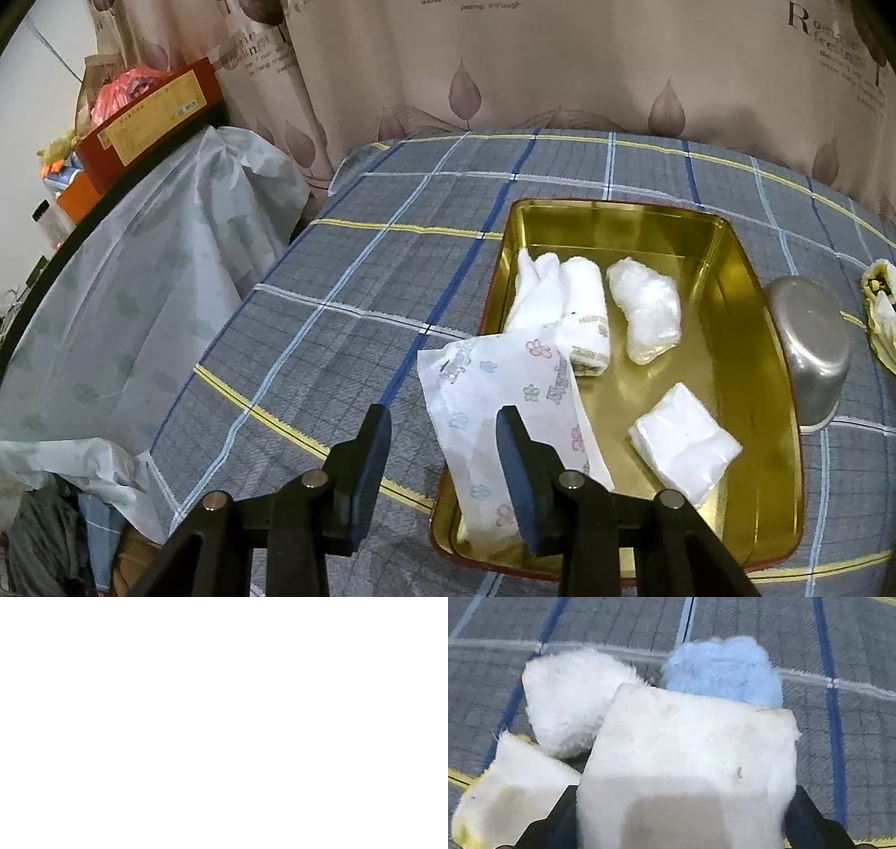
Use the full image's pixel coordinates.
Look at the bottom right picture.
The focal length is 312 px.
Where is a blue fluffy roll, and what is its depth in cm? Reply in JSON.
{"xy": [722, 673], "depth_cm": 15.5}
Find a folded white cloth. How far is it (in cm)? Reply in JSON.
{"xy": [687, 784], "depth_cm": 9.6}
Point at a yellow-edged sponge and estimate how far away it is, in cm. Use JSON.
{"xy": [510, 800], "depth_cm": 12.4}
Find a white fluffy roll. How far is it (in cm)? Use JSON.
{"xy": [571, 703], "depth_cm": 13.2}
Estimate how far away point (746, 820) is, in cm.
9.0
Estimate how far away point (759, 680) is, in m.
0.16
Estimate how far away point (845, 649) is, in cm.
21.0
